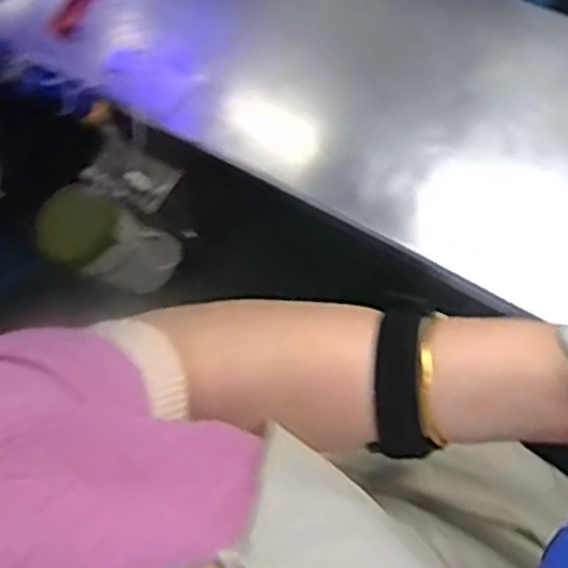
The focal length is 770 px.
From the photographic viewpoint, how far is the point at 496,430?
1.150 feet

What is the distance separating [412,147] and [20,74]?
0.999 ft

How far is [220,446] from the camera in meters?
0.305

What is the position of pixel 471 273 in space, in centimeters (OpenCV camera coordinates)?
(14.2, -0.8, 57.8)

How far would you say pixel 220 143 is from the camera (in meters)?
0.651

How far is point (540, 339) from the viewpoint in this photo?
0.339 m

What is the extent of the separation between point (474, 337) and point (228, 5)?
0.455 m

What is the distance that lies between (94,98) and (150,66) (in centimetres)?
6.5

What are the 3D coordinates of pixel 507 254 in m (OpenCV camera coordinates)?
(0.167, -0.022, 0.569)

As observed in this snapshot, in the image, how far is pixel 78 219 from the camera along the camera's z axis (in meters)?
0.677

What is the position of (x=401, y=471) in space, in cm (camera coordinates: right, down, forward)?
(8.3, 12.9, 55.7)

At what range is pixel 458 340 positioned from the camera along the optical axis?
35.8 centimetres

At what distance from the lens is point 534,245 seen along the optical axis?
1.838 feet

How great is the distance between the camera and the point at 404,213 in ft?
1.962

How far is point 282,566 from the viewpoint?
0.865 ft
